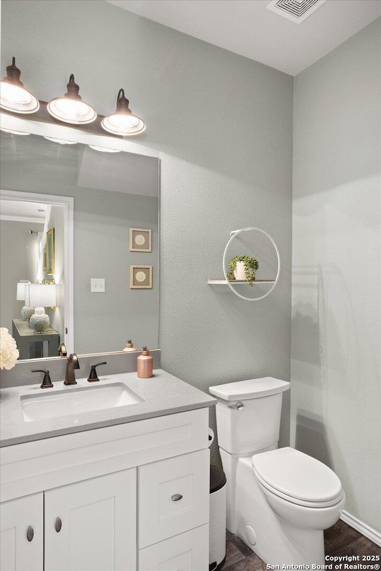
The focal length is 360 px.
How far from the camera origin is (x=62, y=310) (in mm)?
1745

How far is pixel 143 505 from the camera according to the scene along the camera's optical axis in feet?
4.33

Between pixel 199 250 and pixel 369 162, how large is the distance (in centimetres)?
104

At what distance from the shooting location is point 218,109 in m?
2.19

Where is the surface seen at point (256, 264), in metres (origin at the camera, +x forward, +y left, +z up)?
(2.11, -0.38, 0.12)

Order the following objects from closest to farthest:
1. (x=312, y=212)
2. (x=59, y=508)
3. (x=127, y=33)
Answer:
(x=59, y=508) → (x=127, y=33) → (x=312, y=212)

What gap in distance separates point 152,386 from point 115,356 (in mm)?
304

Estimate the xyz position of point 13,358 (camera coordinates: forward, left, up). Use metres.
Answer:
(1.44, 0.69, -0.29)

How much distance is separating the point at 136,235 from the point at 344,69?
1.56 metres

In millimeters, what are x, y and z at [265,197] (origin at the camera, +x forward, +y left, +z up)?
(2389, -489, 577)

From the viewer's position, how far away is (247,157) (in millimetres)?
2307

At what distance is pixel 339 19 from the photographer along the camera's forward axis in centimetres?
196

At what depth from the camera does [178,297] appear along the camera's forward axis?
205 cm

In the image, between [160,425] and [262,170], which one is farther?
[262,170]

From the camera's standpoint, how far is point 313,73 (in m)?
2.34

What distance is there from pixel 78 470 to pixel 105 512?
19 cm

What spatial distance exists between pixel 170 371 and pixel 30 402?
759 millimetres

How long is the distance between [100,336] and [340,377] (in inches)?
55.2

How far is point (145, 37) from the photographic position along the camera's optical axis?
194cm

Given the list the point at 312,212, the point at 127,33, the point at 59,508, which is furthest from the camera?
the point at 312,212

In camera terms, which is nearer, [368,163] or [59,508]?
[59,508]

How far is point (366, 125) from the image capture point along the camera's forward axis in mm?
2004

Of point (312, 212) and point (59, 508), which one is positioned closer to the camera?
point (59, 508)
